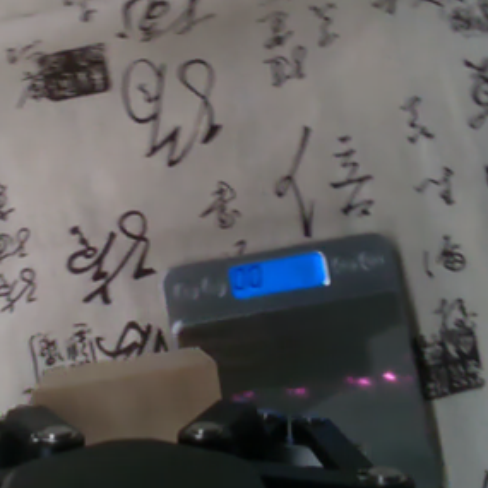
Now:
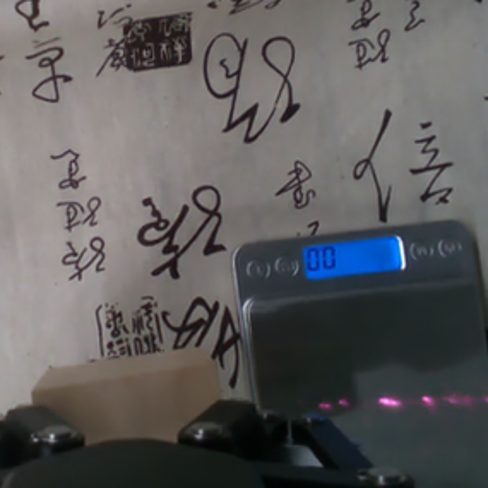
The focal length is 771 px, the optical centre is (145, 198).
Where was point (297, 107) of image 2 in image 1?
[218, 127]
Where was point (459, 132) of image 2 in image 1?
[378, 144]
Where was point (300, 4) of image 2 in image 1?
[211, 27]
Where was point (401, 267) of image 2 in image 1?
[325, 282]
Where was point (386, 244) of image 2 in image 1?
[310, 259]
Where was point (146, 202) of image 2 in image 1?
[73, 231]
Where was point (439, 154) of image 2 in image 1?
[358, 167]
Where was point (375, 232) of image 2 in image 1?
[299, 248]
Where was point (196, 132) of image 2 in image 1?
[118, 158]
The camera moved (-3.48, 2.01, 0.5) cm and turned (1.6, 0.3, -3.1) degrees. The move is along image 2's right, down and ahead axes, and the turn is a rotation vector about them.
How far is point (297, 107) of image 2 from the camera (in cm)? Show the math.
In image 1: (218, 127)
Lens distortion: small
Without the rotation = (218, 127) rotated by (-1.6, -0.3, 3.1) degrees = (217, 153)
Disparity in x = 217 - 297 = -80 px
Pixels from centre = 217 - 145 = 72 px
Depth = (focal length * move right - pixels from centre * move ahead) / disparity = (771 * (-3.48) - 72 * 0.5) / (-80) = (-2683.08 - 36) / (-80) = -2719.08 / (-80) = 34.0 cm
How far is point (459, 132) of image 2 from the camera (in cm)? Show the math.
In image 1: (378, 144)
Lens distortion: small
Without the rotation = (378, 144) rotated by (-1.6, -0.3, 3.1) degrees = (375, 178)
Disparity in x = 375 - 459 = -84 px
Pixels from centre = 375 - 145 = 230 px
Depth = (focal length * move right - pixels from centre * move ahead) / disparity = (771 * (-3.48) - 230 * 0.5) / (-84) = (-2683.08 - 115) / (-84) = -2798.08 / (-84) = 33.3 cm
